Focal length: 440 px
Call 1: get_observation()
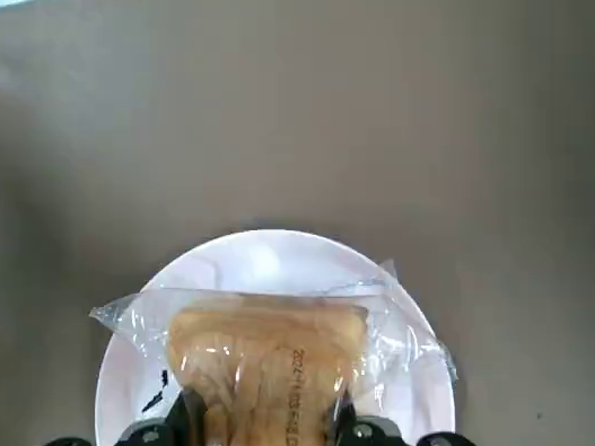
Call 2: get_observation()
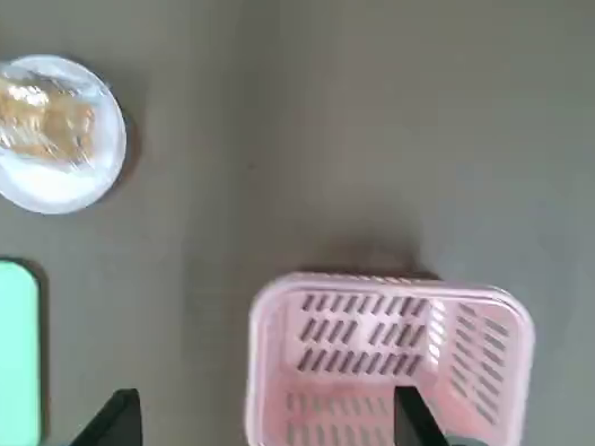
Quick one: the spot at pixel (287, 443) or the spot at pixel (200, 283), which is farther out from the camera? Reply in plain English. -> Between the spot at pixel (200, 283) and the spot at pixel (287, 443), the greater distance from the camera belongs to the spot at pixel (200, 283).
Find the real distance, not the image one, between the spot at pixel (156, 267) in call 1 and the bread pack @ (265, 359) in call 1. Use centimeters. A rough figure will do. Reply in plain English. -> The Euclidean distance from the spot at pixel (156, 267) in call 1 to the bread pack @ (265, 359) in call 1 measures 13 centimeters.
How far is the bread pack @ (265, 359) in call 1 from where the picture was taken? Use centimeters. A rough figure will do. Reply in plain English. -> The depth of the bread pack @ (265, 359) in call 1 is 15 centimeters.
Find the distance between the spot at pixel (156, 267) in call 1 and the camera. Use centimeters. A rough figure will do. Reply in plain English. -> Measured from the camera, the spot at pixel (156, 267) in call 1 is 26 centimeters away.
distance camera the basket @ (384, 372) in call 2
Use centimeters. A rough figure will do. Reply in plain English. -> The camera is separated from the basket @ (384, 372) in call 2 by 58 centimeters.
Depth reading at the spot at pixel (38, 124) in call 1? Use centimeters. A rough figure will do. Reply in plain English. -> The spot at pixel (38, 124) in call 1 is at a depth of 28 centimeters.
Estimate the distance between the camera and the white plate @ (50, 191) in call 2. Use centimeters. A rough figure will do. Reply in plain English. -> The white plate @ (50, 191) in call 2 lies at roughly 54 centimeters from the camera.
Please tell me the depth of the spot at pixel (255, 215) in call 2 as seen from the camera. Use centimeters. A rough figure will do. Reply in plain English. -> From where the picture was taken, the spot at pixel (255, 215) in call 2 is about 56 centimeters away.
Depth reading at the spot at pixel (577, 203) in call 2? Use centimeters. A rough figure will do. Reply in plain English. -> The depth at the spot at pixel (577, 203) in call 2 is 56 centimeters.
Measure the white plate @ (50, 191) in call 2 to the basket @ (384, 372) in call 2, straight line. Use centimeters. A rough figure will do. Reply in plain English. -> In the real scene, the white plate @ (50, 191) in call 2 and the basket @ (384, 372) in call 2 are separated by 49 centimeters, point to point.
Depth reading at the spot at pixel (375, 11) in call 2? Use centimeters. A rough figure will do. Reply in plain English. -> Relative to the camera, the spot at pixel (375, 11) in call 2 sits at a depth of 54 centimeters.
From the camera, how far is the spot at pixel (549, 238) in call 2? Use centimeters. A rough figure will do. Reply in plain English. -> Seen from the camera, the spot at pixel (549, 238) in call 2 lies at a depth of 57 centimeters.
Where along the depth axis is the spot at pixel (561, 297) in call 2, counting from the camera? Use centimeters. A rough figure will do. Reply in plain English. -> The range from the camera to the spot at pixel (561, 297) in call 2 is 58 centimeters.
